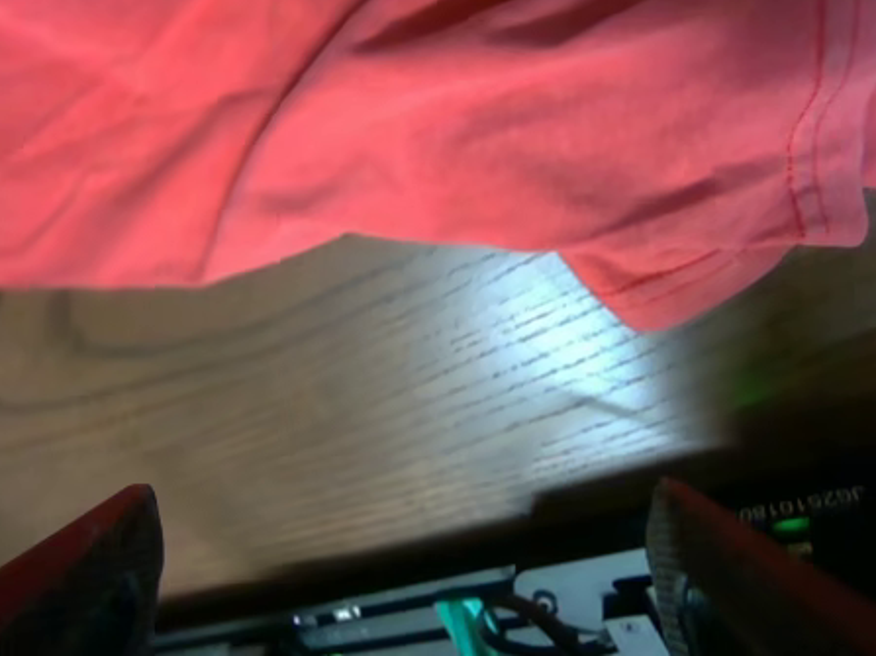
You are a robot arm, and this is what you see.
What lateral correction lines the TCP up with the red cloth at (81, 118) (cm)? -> left: 12.5 cm
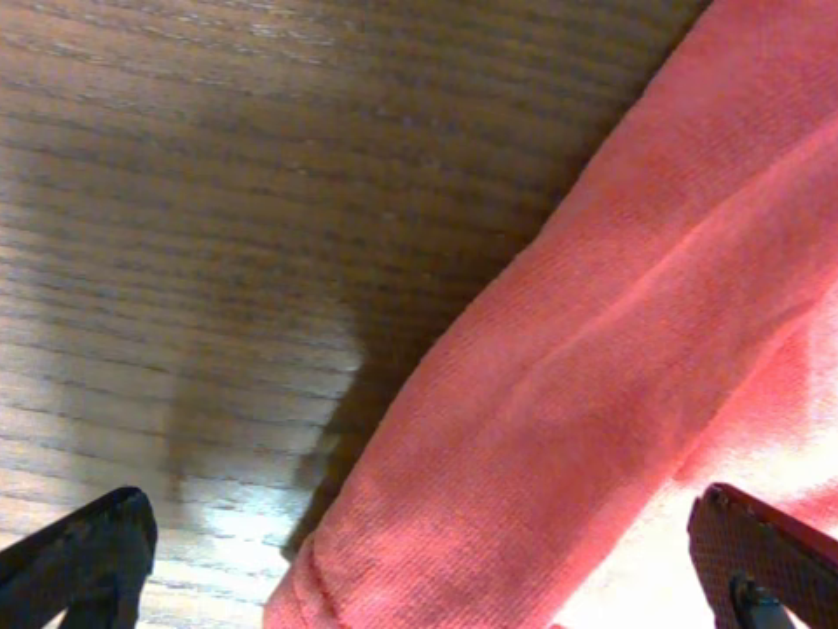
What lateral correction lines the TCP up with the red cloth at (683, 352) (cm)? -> right: 4.4 cm
